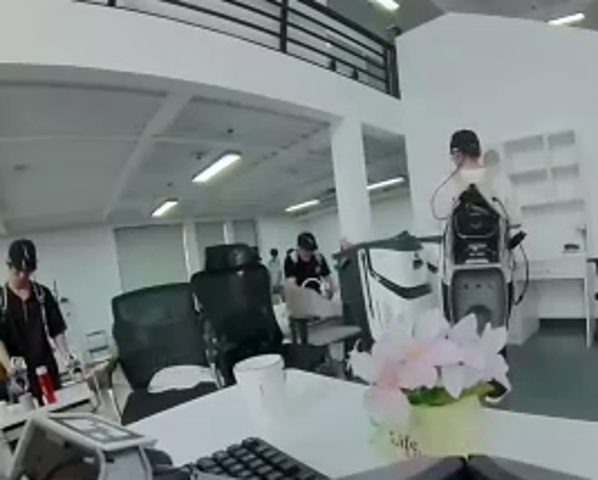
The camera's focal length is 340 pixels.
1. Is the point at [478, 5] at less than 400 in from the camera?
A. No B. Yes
B
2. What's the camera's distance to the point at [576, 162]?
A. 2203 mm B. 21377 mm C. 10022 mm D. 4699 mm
A
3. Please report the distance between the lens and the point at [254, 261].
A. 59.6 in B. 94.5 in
B
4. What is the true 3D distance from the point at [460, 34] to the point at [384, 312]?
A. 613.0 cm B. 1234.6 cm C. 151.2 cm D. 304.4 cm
D
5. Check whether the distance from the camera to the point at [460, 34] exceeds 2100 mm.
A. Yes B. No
A
